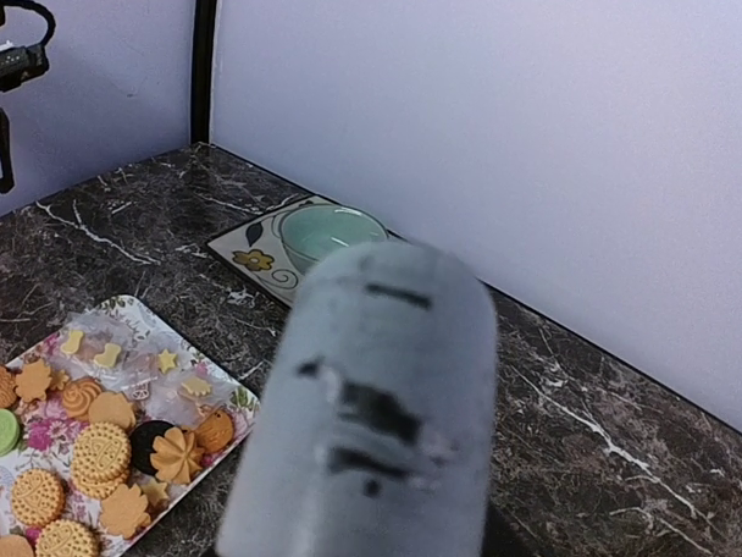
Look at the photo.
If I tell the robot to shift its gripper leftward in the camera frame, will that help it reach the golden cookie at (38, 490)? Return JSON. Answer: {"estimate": "yes"}
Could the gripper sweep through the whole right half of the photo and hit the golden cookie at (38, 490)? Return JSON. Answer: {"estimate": "no"}
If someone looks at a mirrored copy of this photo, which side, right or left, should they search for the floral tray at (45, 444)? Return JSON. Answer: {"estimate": "right"}
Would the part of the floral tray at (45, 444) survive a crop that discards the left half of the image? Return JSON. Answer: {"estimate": "no"}
